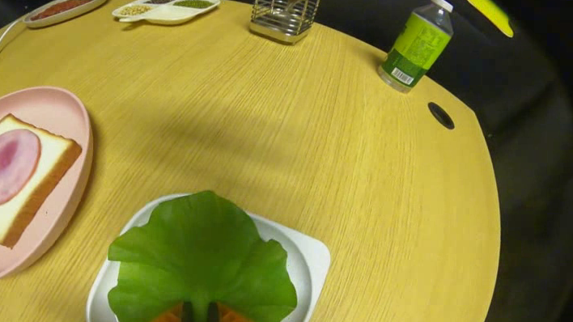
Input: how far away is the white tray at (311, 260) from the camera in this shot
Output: 17.9 cm.
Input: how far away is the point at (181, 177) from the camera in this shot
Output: 19.8 cm.
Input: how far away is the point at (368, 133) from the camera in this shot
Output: 28.6 cm.
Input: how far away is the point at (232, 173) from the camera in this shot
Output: 21.2 cm.
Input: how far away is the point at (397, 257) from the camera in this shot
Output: 21.3 cm.
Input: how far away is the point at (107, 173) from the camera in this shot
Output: 18.2 cm.
